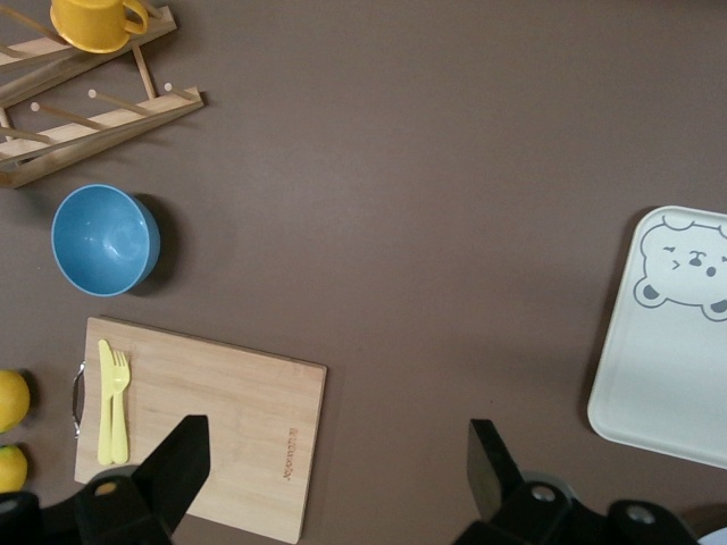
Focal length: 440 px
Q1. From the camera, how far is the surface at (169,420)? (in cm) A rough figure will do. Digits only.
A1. 58

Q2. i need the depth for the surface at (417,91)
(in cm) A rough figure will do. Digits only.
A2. 50

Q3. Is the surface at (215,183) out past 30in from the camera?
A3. nope

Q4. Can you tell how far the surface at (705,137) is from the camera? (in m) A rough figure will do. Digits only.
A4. 0.46

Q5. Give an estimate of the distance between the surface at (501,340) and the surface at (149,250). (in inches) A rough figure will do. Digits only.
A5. 17

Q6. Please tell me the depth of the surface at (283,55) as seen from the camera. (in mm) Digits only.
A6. 523

